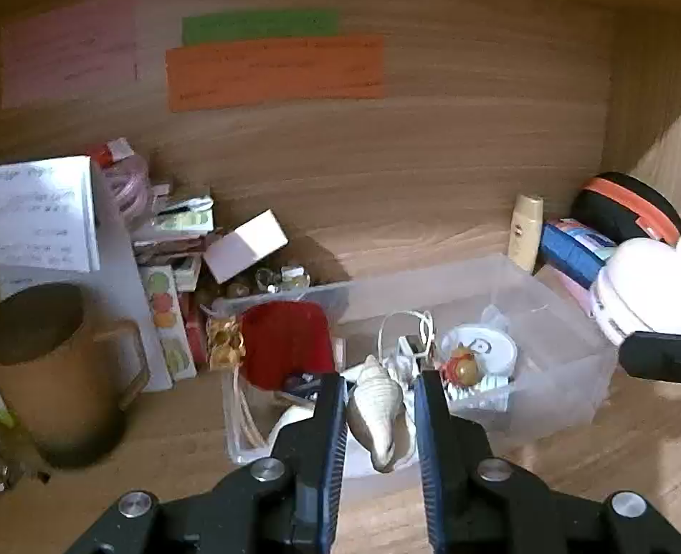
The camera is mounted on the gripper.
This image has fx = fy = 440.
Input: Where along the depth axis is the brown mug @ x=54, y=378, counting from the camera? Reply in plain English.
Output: About 236 mm from the camera.
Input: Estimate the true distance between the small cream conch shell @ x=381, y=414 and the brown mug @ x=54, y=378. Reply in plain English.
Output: 231 mm or so.
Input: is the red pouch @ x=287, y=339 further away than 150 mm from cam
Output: Yes
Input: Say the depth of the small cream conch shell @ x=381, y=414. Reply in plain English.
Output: I'd estimate 118 mm.
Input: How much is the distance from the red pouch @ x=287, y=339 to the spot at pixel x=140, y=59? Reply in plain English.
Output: 287 mm
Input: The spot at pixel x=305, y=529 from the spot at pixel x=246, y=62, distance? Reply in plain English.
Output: ~393 mm
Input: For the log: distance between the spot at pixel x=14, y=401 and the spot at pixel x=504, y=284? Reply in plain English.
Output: roughly 413 mm
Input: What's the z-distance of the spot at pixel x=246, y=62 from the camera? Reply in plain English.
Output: Depth: 368 mm.
